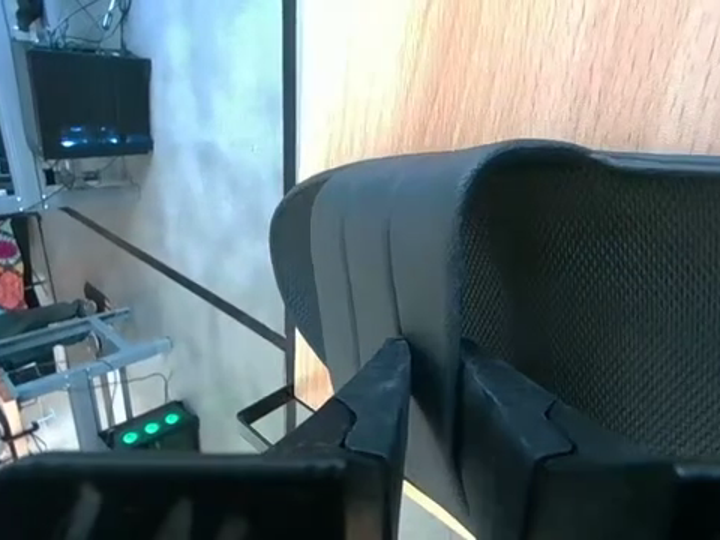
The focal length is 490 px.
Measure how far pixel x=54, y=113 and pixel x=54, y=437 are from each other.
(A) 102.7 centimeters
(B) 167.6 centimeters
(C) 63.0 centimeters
(B)
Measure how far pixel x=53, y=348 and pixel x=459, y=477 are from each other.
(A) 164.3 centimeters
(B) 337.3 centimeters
(B)
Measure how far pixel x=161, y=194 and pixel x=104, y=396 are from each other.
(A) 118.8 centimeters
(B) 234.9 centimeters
(A)
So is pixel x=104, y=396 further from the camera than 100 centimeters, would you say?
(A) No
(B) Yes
(B)
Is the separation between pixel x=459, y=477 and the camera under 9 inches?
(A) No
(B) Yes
(B)
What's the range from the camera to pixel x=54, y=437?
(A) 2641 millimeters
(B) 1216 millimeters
(A)
